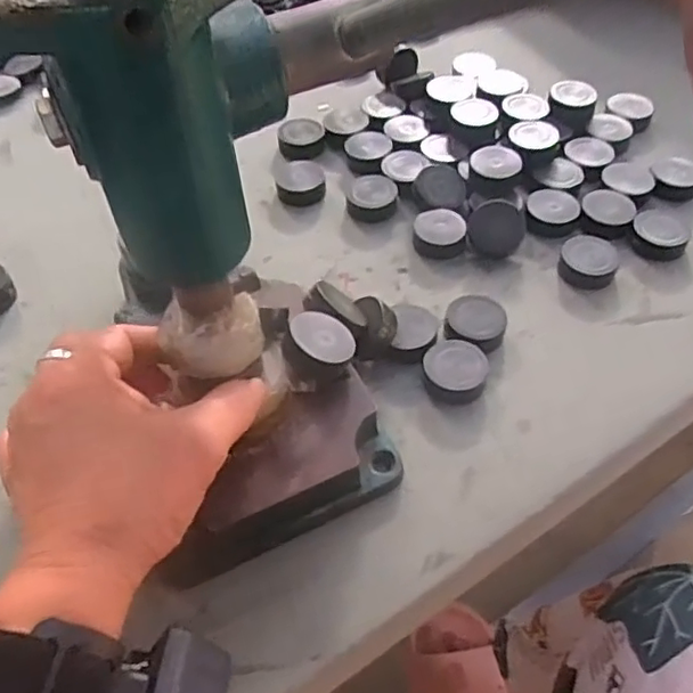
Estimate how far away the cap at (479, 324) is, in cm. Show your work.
Endpoints: (444, 324), (507, 324)
True span ~ 3.5 cm
Apparent span = 507 - 444 = 63 px
Focal length ~ 690 px
Depth = focal length * true span / apparent span = 690 * 3.5 / 63 = 38.3 cm
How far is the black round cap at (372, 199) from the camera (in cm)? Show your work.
Endpoints: (345, 199), (398, 199)
True span ~ 3.5 cm
Apparent span = 398 - 345 = 53 px
Depth = focal length * true span / apparent span = 690 * 3.5 / 53 = 45.6 cm
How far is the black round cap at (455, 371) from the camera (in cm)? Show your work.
Endpoints: (422, 370), (489, 370)
True span ~ 3.5 cm
Apparent span = 489 - 422 = 67 px
Depth = focal length * true span / apparent span = 690 * 3.5 / 67 = 36.0 cm
